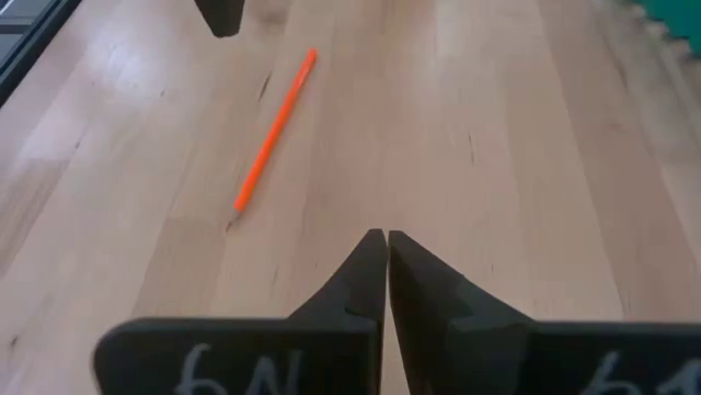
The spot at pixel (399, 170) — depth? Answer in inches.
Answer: 9.8
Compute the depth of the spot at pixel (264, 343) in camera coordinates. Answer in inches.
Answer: 1.4
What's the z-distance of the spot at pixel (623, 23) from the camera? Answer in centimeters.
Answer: 31.2
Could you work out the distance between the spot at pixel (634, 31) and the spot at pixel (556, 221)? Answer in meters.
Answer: 0.213
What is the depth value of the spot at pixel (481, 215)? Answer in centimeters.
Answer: 22.8
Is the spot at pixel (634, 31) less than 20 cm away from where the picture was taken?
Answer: No
